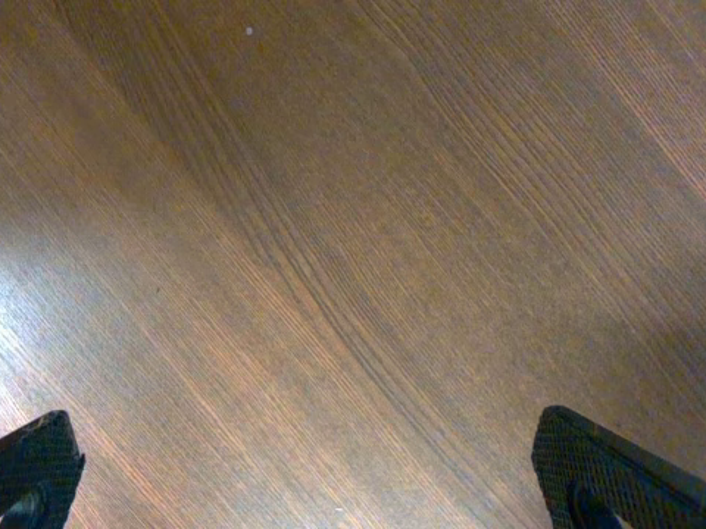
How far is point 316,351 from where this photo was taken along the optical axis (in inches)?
13.61

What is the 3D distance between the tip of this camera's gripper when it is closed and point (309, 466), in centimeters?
27.6

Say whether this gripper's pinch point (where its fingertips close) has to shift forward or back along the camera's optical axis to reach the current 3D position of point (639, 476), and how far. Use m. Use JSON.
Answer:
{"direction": "back", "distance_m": 0.024}

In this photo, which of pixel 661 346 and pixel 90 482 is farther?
pixel 661 346

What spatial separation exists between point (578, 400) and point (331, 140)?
10.21 inches

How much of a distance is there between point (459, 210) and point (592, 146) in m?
0.106

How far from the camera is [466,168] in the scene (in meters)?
0.353

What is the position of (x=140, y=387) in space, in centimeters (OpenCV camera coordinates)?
(-15.6, 9.0, 33.8)

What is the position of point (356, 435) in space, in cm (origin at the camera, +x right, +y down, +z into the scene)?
(0.2, 12.4, 34.7)

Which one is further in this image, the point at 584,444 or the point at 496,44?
the point at 496,44

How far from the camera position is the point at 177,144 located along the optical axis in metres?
0.340

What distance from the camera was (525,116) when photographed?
35.6 centimetres

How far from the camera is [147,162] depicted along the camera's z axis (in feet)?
1.112

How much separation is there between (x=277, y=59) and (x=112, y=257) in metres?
0.189

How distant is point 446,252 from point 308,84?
0.158 m

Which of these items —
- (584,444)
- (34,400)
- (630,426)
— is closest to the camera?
(584,444)

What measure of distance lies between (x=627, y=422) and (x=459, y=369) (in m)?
0.127

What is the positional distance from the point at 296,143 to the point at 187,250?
112 millimetres

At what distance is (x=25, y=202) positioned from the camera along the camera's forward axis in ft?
1.094

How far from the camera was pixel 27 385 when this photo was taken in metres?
0.333

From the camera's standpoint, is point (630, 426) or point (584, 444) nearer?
point (584, 444)

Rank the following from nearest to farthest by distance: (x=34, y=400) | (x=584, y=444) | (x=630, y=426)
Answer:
(x=584, y=444) < (x=34, y=400) < (x=630, y=426)

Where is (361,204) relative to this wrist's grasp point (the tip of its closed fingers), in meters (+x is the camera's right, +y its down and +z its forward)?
(0.014, -0.077, 0.253)

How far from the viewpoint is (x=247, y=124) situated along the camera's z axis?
344 mm

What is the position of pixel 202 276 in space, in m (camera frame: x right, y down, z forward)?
(-0.110, 0.009, 0.341)

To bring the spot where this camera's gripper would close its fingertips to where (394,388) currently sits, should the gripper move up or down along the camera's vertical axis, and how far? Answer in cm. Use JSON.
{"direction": "down", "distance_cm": 5.6}

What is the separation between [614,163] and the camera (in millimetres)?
359
